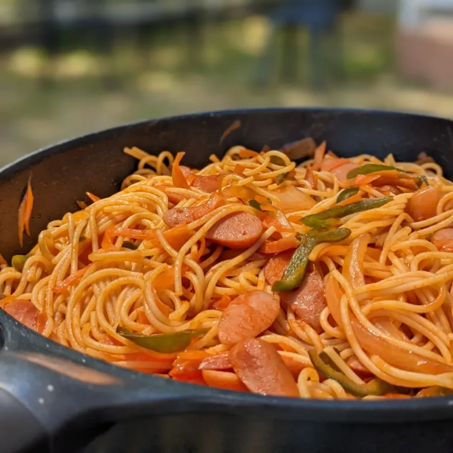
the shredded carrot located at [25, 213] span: 3.7 centimeters
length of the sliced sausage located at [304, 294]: 4.0 centimeters
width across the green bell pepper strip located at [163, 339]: 0.8 centimeters
